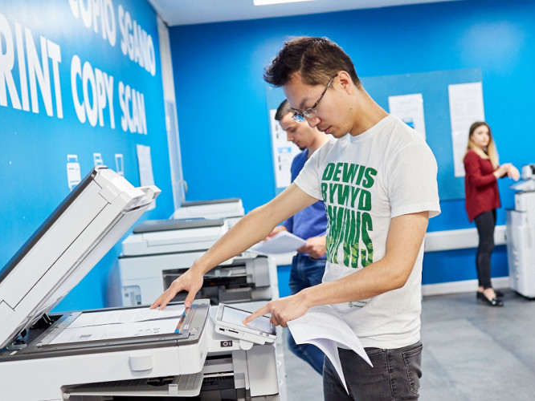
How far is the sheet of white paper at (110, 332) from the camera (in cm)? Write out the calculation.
Edges: (45, 337), (177, 326)
Actual size: about 28.9 cm
Size in pixels = sqrt((177 - 45)^2 + (337 - 326)^2) = 132 px
Focal length: about 670 px
Distance = focal length * actual size / size in pixels = 670 * 28.9 / 132 = 146.7 cm
